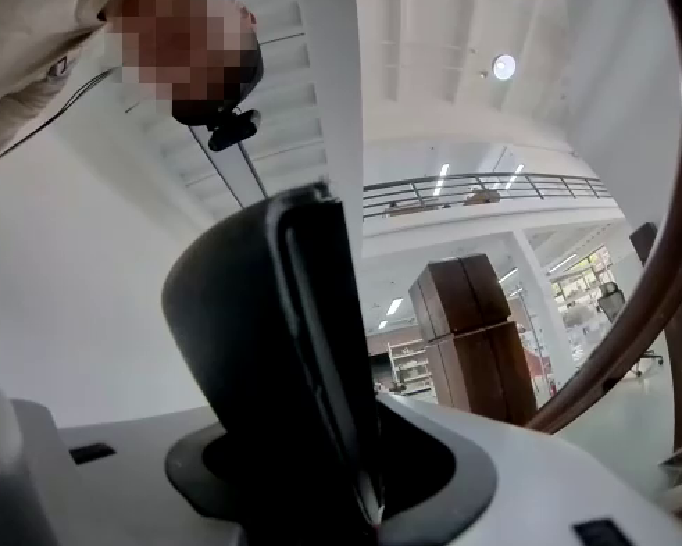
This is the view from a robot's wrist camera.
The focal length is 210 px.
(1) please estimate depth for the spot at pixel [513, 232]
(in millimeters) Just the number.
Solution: 2613
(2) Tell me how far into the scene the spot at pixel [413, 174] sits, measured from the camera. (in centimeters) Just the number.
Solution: 416.2
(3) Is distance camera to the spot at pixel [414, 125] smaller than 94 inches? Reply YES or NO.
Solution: NO
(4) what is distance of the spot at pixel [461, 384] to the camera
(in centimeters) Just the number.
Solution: 32.4
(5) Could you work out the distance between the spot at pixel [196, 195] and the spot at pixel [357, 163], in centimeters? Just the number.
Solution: 135.8
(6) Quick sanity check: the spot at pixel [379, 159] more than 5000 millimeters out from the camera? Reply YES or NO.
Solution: NO
